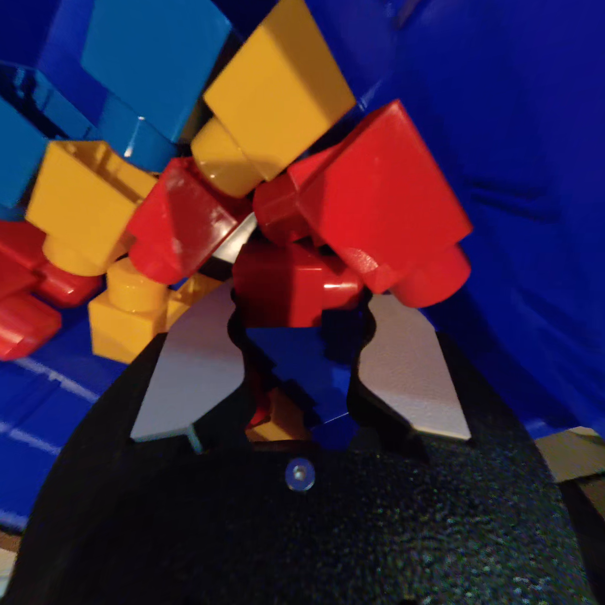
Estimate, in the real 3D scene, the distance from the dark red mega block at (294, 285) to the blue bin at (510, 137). roughly 3.1 inches
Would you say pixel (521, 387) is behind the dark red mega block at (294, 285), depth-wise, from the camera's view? yep
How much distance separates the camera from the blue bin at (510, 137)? roughly 1.9 inches
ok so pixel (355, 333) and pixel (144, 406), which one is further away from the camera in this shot pixel (355, 333)
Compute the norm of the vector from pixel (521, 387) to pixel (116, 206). roughly 8.7 inches
